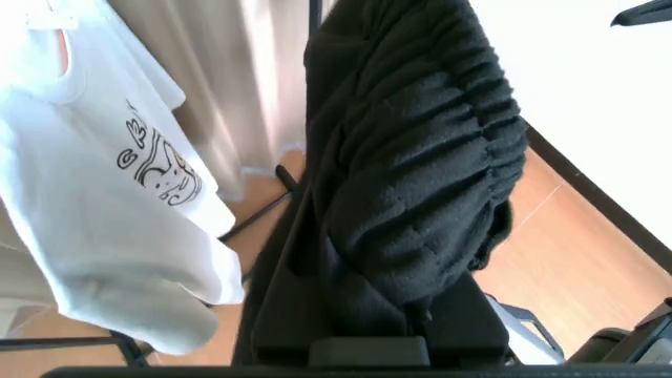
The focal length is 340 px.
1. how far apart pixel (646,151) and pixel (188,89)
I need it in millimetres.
Roughly 1434 millimetres.
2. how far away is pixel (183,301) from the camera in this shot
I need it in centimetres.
Roughly 43.1 centimetres from the viewpoint.
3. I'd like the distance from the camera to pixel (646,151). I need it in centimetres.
It's roughly 116.0 centimetres from the lens.
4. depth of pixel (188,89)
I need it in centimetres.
It's about 73.6 centimetres away.
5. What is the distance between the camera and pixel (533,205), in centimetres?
Close to 144.8 centimetres.
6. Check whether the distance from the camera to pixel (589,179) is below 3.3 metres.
yep
